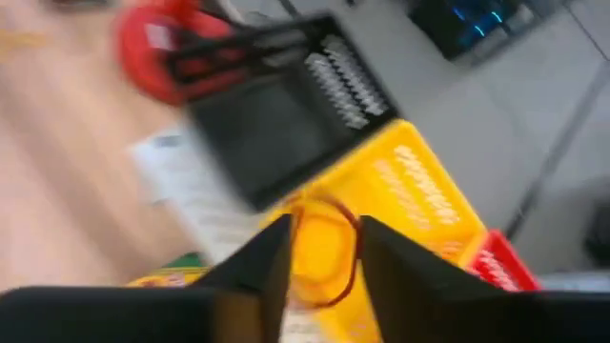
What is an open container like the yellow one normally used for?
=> It is normally used for holding and organizing items.
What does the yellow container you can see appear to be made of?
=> Probably plastic
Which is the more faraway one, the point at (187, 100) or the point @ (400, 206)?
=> point @ (400, 206)
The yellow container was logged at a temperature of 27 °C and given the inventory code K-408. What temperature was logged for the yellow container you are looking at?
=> 27 °C
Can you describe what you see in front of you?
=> I see a blurry, tilted view of black, yellow and red containers on a light wooden-looking surface beside a grey area, with dark gripper parts at the bottom.
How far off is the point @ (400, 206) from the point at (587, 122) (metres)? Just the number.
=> 3.44
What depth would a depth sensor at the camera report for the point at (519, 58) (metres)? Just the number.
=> 2.58
